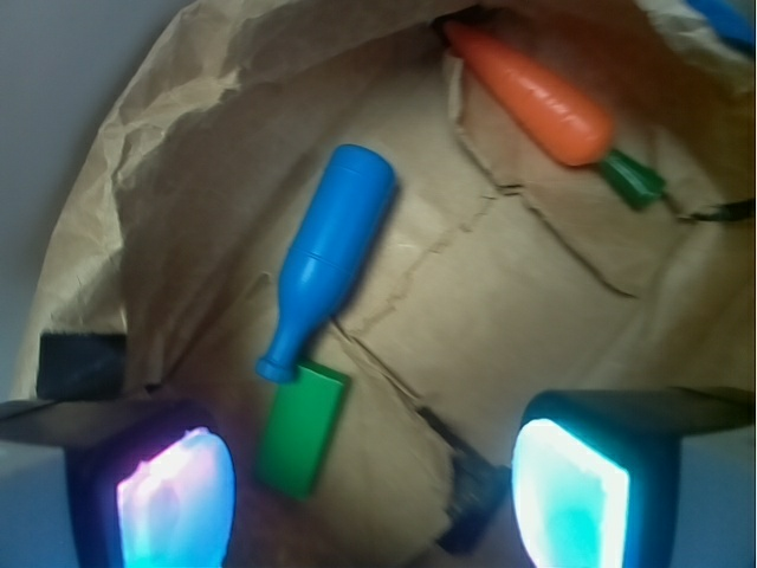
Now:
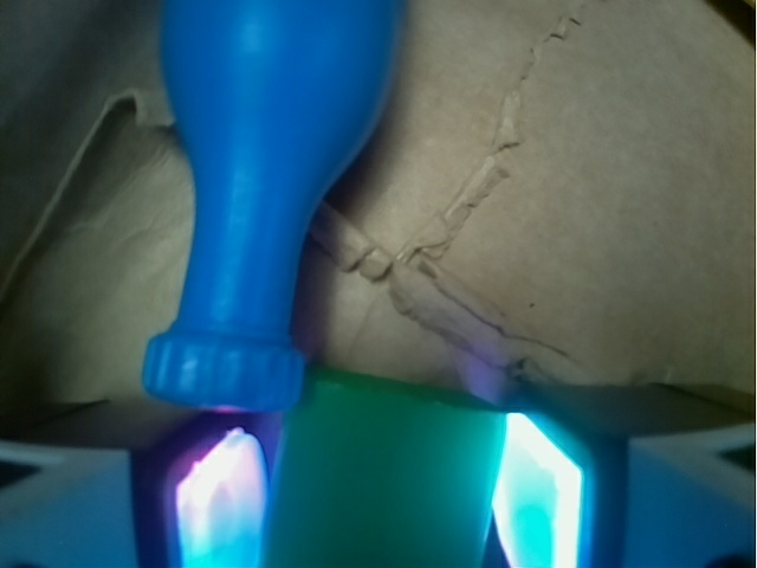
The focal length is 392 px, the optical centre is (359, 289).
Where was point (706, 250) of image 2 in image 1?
[470, 353]
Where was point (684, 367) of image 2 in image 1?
[445, 395]
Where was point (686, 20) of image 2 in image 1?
[506, 246]
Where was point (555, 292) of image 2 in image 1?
[399, 356]
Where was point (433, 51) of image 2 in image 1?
[377, 255]
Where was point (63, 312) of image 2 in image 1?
[234, 328]
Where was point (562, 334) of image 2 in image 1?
[398, 371]
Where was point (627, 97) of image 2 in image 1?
[454, 284]
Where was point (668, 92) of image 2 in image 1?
[477, 284]
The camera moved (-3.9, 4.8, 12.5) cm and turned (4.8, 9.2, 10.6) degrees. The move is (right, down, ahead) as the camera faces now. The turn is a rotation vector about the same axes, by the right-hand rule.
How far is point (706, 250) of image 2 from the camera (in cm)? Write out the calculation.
Same point in image 1: (470, 353)
Lens distortion: too large to triangulate
Depth by eye ≈ 7.2 cm
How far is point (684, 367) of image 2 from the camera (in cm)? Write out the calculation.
Same point in image 1: (445, 395)
Lens distortion: too large to triangulate
Depth by eye ≈ 6.9 cm
